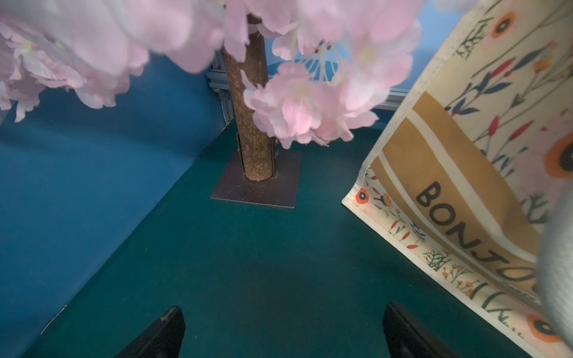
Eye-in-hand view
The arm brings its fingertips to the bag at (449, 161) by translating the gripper 14.1 cm to the right, 2.9 cm up and 9.9 cm forward.
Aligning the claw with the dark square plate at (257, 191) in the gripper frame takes 4.3 cm to the left and 6.8 cm down.
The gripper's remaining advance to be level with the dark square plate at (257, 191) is 22.6 cm.
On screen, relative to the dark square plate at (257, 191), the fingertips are lower.
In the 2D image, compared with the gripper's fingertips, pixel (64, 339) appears lower.
